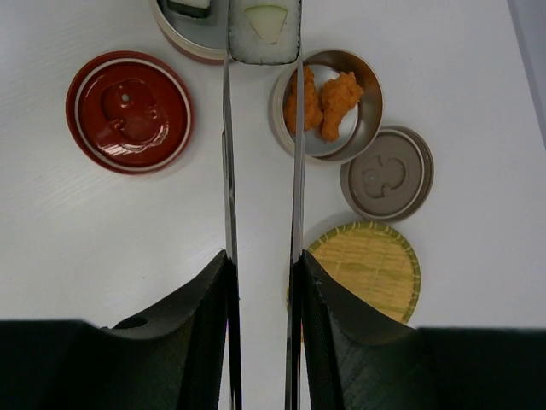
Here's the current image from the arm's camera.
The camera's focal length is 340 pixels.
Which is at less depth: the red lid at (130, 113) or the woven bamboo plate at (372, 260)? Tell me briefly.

The closer one is the red lid.

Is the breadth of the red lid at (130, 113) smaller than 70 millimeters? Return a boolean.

false

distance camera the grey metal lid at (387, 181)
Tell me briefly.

Close to 409 millimeters.

